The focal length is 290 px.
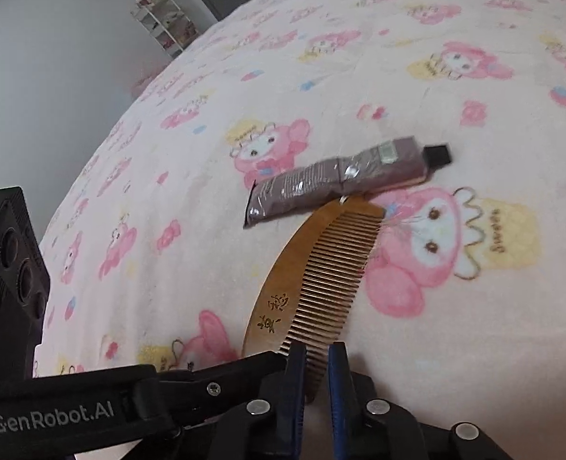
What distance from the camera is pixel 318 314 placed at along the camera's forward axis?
134 millimetres

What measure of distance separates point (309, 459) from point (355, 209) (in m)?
0.133

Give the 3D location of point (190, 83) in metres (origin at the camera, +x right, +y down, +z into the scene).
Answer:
(-0.194, -0.306, 0.528)

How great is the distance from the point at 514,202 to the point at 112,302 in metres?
0.309

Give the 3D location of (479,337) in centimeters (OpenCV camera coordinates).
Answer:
(8.0, 4.2, 9.4)

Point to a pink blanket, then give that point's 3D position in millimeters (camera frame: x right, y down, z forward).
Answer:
(532, 353), at (100, 46, 77)

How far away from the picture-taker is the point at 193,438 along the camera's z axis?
6.7cm

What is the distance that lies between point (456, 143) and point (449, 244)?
0.255ft

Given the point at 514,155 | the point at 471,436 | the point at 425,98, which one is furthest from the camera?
the point at 425,98

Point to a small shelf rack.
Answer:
(163, 21)

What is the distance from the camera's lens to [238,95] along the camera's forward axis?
0.347m

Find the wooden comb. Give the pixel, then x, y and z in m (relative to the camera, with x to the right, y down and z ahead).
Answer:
(314, 282), at (0.016, 0.026, 0.143)

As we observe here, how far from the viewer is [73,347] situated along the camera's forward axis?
235mm

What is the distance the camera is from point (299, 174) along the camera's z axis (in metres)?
0.197

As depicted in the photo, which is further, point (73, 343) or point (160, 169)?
point (160, 169)

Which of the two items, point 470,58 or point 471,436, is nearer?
point 471,436

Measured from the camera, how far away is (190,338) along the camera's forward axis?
17.2 centimetres

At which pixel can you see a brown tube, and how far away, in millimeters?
(344,177), 176 millimeters

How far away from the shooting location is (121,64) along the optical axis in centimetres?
173.1

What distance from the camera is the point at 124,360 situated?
0.185m

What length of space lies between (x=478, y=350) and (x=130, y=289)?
0.827 feet
